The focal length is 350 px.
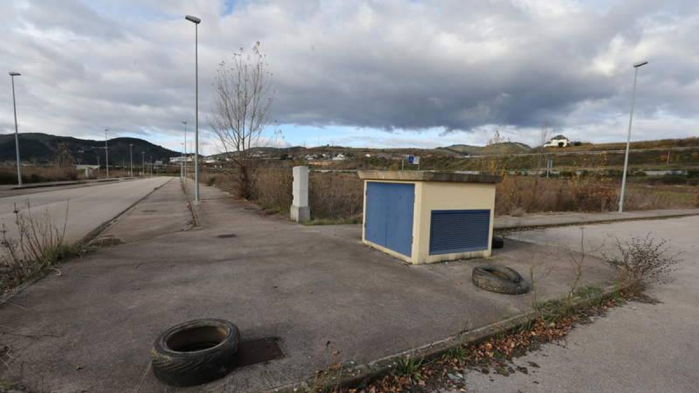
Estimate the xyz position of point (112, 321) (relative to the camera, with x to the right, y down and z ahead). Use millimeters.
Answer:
(-2618, 1385, 3836)

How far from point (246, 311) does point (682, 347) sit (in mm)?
4859

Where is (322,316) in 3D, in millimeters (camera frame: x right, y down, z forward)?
(-311, 1409, 4074)

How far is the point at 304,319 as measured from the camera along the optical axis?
3988 mm

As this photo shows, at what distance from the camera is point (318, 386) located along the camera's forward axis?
266 cm

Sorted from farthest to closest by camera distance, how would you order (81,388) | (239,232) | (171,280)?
1. (239,232)
2. (171,280)
3. (81,388)

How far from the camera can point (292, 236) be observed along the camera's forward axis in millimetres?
8938

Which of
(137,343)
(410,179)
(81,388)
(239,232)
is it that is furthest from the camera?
(239,232)

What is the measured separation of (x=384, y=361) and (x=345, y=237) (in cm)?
575

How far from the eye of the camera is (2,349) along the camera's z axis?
3.23 meters

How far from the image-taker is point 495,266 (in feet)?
18.7

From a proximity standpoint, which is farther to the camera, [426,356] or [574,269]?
[574,269]

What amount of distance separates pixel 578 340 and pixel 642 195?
24534 mm

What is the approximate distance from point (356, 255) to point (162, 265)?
140 inches

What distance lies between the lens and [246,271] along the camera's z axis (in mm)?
5863

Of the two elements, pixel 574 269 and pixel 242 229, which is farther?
pixel 242 229

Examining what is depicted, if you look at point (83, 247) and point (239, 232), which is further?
point (239, 232)

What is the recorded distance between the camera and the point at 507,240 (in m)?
9.06

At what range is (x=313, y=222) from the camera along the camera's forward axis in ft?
36.6

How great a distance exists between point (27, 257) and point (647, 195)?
30.3 metres

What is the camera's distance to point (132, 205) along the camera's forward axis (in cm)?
1761

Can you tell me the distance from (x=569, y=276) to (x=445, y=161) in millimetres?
51130

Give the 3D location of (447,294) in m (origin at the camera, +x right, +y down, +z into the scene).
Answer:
(1.40, 1.40, 4.94)
